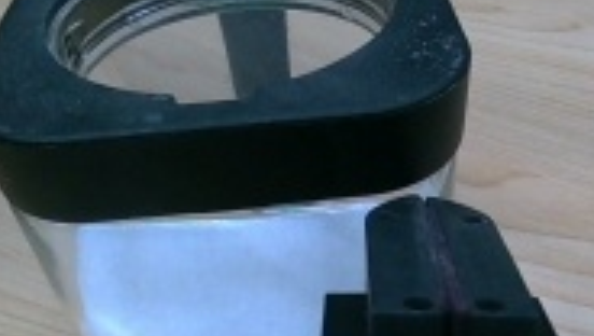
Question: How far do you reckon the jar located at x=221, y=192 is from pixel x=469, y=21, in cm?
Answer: 20.4

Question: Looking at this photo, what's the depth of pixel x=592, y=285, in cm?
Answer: 16.7

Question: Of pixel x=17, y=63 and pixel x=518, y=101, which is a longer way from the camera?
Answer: pixel x=518, y=101

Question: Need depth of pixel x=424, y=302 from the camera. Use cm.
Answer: 7.8

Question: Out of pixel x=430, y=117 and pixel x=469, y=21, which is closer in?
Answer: pixel x=430, y=117

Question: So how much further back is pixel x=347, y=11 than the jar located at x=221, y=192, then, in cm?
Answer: 2.3

